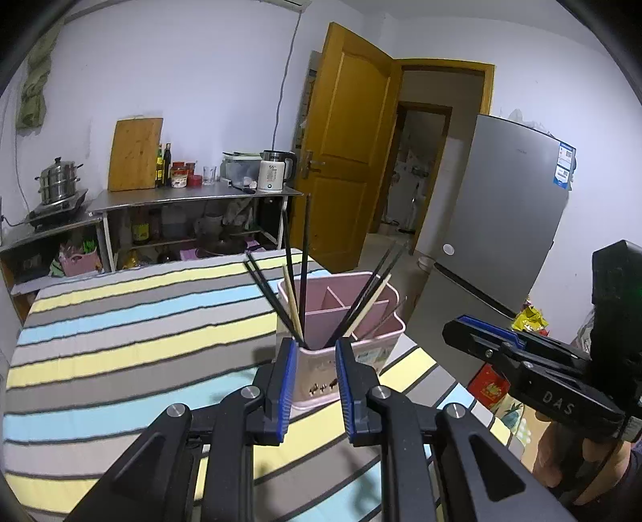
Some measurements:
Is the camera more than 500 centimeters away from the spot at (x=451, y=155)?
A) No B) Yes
A)
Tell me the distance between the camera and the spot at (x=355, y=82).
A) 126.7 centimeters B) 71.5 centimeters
A)
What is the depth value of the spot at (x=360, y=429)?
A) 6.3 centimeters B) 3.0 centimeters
A)
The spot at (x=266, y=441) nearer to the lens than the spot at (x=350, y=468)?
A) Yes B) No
A)
